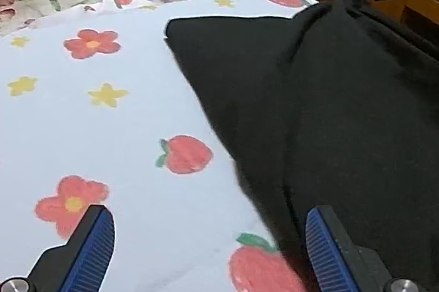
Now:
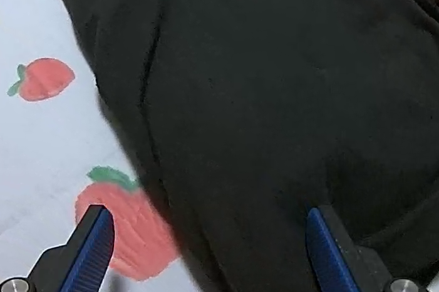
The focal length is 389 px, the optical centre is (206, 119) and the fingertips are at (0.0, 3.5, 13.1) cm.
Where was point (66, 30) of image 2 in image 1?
[196, 110]
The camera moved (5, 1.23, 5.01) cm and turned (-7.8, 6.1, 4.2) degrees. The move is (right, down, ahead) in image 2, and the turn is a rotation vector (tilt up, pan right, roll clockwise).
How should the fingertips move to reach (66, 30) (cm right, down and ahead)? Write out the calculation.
In image 1: (196, 110)
Lens distortion: too large to triangulate
Depth ≈ 23.3 cm
Right of the camera ≈ -9.0 cm
Down from the camera ≈ -5.7 cm
From the fingertips = (right, down, depth) − fingertips = (-9.0, -5.7, 23.3) − (0.0, 3.5, 13.1) = (-9.0, -9.2, 10.2) cm
Between the fingers? no
